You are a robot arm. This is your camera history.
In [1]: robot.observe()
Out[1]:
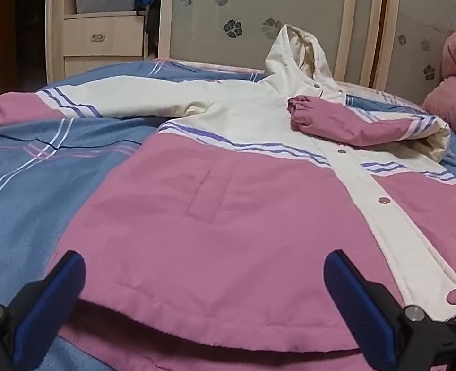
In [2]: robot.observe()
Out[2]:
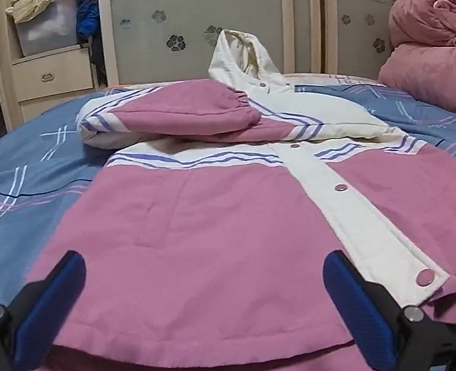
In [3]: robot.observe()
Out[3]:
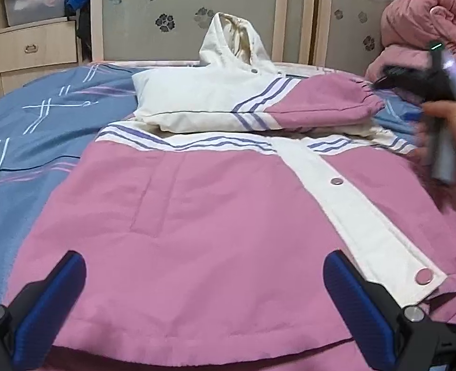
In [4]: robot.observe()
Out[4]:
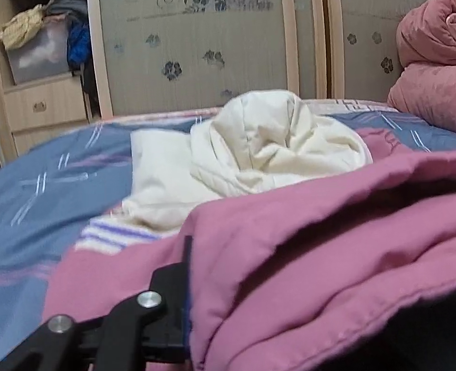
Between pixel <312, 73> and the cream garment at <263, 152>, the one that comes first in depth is the cream garment at <263, 152>.
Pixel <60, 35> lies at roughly 96 cm from the camera.
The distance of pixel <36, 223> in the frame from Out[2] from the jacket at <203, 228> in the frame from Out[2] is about 19 cm.
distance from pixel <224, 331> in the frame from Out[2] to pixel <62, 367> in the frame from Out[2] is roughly 12 cm
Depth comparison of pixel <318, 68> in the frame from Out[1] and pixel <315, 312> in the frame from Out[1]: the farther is pixel <318, 68> in the frame from Out[1].
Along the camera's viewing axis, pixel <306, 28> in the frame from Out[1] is 106 cm out.
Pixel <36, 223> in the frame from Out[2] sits 26 cm from the camera.
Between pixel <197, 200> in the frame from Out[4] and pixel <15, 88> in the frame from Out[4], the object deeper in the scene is pixel <15, 88> in the frame from Out[4].
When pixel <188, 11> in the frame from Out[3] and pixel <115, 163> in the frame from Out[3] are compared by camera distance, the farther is pixel <188, 11> in the frame from Out[3].
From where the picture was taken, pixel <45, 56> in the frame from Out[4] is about 100 cm away.
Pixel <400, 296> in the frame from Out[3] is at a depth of 17 cm.
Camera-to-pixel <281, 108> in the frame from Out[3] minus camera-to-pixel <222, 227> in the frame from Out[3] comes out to 21 cm.
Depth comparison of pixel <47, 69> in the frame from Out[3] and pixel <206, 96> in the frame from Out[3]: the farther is pixel <47, 69> in the frame from Out[3].
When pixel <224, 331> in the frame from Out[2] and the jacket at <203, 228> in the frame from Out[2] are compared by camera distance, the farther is the jacket at <203, 228> in the frame from Out[2].
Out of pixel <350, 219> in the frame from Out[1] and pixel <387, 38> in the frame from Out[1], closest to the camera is pixel <350, 219> in the frame from Out[1].
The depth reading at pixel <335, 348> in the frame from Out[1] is 15 cm.
